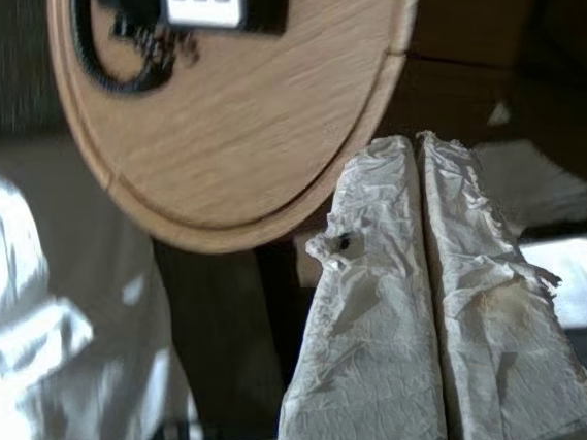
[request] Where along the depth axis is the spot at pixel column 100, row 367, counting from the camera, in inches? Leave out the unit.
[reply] 36.1
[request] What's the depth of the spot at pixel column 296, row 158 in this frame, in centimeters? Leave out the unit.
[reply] 44.8
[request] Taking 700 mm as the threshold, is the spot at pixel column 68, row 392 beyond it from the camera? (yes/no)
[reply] yes
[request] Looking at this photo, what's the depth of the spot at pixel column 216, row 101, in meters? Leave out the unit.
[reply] 0.498
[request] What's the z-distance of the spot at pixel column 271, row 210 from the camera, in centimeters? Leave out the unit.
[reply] 47.1
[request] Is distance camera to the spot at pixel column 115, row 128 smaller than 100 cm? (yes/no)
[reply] yes
